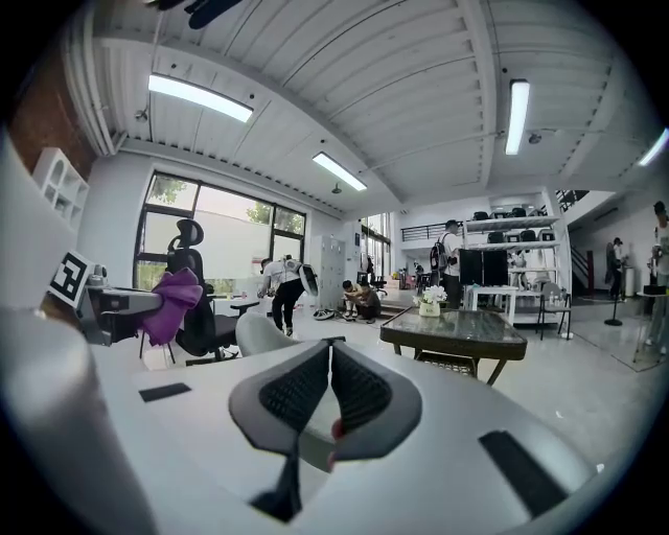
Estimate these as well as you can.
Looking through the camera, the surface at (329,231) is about 4.53 meters away.
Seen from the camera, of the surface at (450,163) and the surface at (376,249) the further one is the surface at (376,249).
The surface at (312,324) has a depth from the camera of 2.75 meters.
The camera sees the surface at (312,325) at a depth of 2.69 meters.
